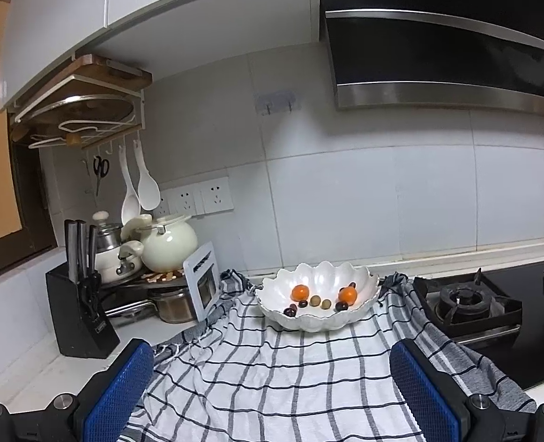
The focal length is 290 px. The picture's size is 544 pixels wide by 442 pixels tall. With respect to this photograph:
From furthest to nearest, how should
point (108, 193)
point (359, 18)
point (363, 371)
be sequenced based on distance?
1. point (108, 193)
2. point (359, 18)
3. point (363, 371)

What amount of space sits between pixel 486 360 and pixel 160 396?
559mm

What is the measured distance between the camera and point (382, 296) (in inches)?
25.52

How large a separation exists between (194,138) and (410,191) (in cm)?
60.4

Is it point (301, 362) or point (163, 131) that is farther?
point (163, 131)

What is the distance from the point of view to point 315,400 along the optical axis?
1.223 feet

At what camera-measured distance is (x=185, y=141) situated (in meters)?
0.764

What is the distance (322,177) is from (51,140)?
0.690m

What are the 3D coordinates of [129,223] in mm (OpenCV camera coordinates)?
(-350, -1, 647)

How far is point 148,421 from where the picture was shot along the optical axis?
0.340m

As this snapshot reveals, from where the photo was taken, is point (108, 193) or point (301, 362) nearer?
point (301, 362)

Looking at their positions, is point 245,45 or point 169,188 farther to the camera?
point 169,188

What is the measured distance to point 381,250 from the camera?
757 millimetres

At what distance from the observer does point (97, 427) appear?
0.186 ft

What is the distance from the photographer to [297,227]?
0.777m

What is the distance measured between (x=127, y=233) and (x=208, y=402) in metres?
0.467

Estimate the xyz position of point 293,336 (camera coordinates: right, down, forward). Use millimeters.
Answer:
(45, 237, 559)

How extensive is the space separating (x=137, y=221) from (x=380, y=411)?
2.054 feet

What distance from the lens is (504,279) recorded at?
579 mm

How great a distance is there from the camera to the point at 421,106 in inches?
25.78

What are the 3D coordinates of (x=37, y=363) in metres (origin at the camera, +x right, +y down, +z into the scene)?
(-0.610, 0.338, 0.487)

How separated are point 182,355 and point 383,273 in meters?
0.563

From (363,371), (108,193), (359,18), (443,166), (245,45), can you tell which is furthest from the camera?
(108,193)
